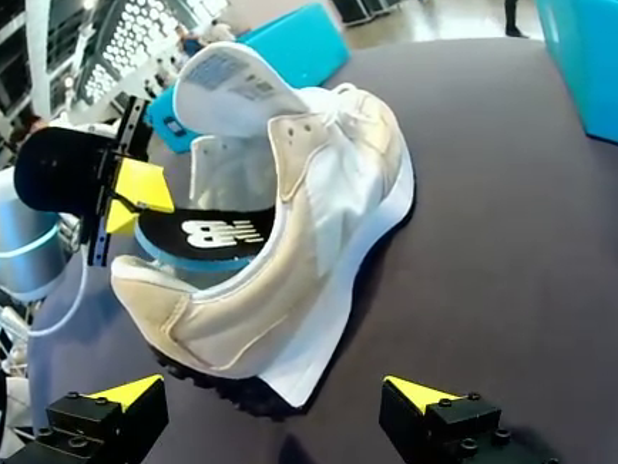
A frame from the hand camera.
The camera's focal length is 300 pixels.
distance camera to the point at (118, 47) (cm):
464
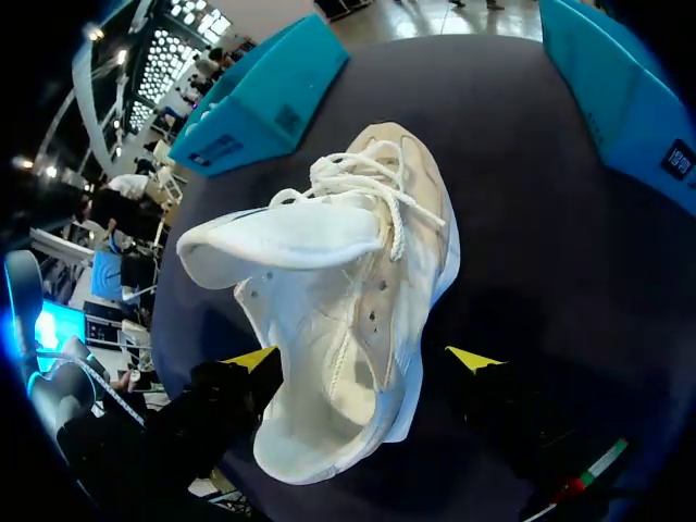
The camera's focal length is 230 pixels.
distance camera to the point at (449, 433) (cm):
15
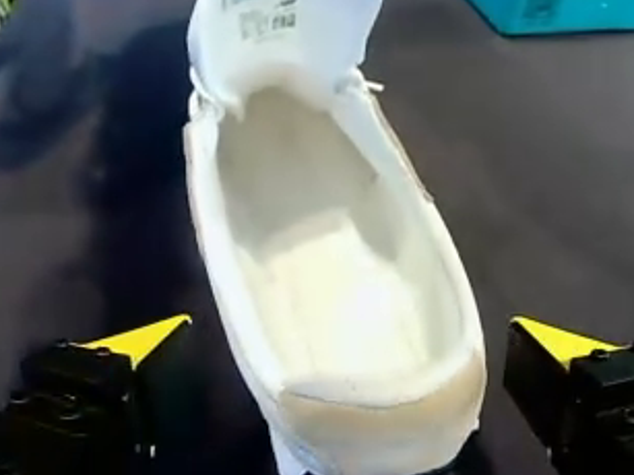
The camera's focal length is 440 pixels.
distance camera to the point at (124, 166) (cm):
30
